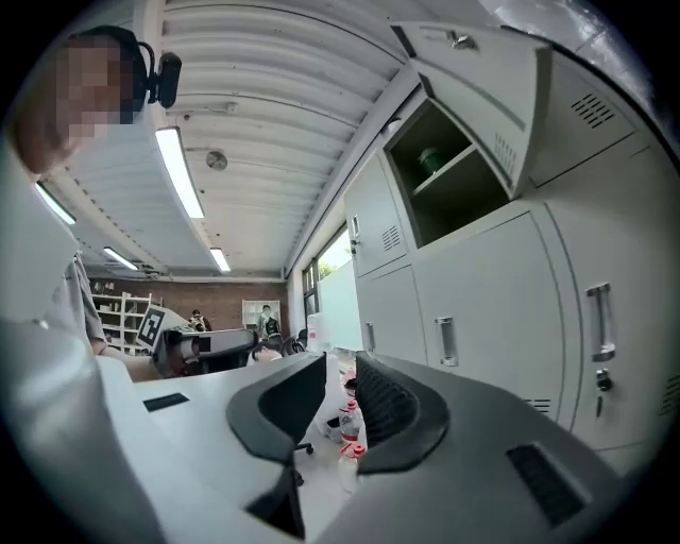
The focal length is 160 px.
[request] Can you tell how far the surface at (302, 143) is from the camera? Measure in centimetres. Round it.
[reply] Its depth is about 136 cm.
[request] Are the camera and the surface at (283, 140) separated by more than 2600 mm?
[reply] No.
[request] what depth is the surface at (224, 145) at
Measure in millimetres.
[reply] I'd estimate 1140 mm.
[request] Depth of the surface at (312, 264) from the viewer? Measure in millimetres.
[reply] 3702 mm or so.
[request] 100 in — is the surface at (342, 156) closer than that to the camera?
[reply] Yes.
